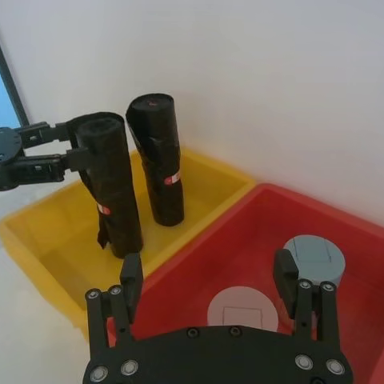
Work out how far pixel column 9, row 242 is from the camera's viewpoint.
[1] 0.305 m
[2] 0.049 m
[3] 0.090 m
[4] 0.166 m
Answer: 1
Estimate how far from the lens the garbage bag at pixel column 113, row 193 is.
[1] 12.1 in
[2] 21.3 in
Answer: 1
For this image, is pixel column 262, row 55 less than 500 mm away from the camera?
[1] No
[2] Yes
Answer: 2
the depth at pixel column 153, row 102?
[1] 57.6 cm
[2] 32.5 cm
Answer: 2
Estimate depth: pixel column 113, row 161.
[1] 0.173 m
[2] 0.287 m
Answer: 2
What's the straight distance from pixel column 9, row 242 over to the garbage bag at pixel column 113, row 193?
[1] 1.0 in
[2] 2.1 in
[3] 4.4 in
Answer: 3
